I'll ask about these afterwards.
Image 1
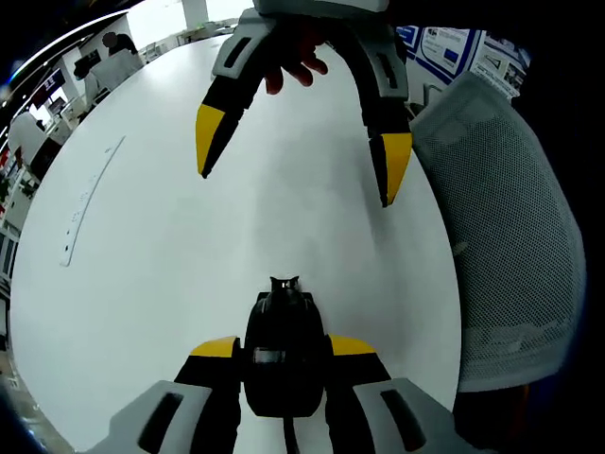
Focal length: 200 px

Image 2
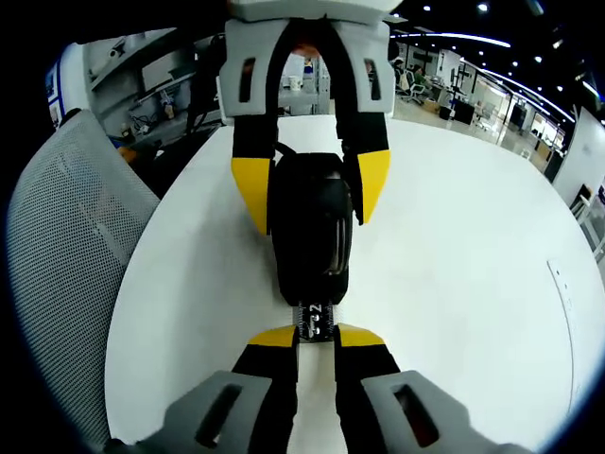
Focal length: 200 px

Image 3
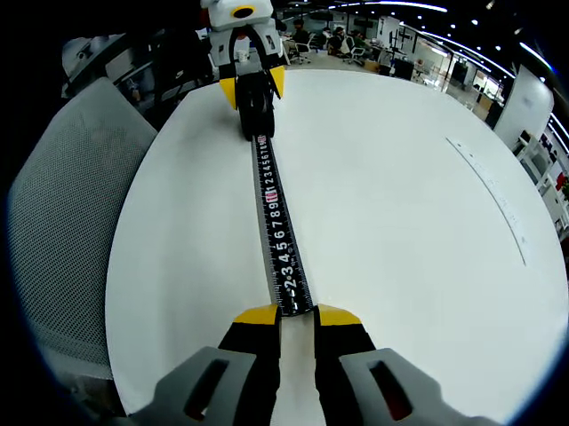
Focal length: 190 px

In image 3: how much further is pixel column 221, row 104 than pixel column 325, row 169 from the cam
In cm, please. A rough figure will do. 13 cm
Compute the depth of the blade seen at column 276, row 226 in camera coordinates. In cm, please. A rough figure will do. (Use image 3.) 15 cm
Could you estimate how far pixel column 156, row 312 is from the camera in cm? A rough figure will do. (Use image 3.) 12 cm
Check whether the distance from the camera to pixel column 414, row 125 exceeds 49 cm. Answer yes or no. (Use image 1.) no
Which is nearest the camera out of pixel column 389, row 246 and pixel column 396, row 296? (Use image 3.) pixel column 396, row 296
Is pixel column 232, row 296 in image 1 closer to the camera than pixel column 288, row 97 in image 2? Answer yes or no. yes
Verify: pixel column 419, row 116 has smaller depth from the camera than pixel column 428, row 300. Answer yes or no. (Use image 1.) no
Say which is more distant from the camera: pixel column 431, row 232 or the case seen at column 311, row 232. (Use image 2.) pixel column 431, row 232
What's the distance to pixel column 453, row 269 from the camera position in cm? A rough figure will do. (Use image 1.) 19 cm
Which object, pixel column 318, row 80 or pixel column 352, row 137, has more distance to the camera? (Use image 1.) pixel column 318, row 80
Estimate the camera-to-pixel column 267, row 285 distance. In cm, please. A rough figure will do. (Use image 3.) 14 cm
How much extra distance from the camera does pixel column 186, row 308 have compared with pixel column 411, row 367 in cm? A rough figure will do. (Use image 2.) 3 cm
